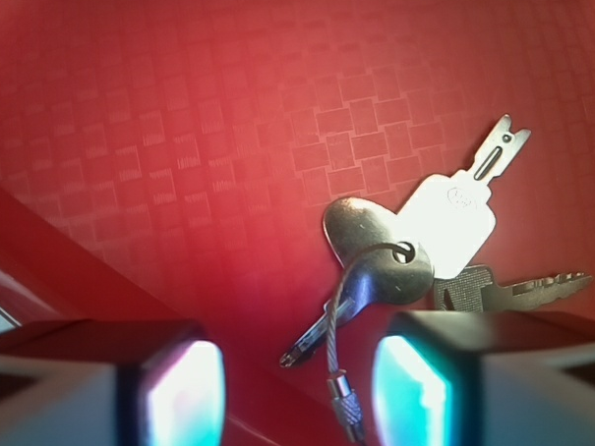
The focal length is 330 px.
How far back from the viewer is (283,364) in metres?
0.093

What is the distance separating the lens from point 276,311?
93 mm

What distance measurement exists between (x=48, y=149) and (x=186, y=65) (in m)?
0.048

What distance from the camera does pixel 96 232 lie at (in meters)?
0.090

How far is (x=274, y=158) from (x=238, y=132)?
0.51 inches

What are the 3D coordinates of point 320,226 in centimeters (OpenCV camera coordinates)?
(0.7, 0.1, 9.4)

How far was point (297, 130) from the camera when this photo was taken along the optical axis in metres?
0.094

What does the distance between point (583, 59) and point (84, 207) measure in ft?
0.549

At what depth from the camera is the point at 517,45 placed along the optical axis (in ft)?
0.323

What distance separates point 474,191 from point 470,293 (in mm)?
30

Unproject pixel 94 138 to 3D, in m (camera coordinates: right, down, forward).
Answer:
(-0.059, -0.025, 0.090)

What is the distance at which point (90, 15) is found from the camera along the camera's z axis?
9.0 cm

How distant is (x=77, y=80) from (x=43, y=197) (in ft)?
0.119

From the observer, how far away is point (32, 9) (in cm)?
8.8

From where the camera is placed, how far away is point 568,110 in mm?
100

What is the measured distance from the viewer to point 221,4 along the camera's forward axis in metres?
0.092

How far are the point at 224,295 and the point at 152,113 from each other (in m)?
0.056

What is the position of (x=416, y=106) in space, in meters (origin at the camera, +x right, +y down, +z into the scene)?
(0.035, -0.035, 0.096)
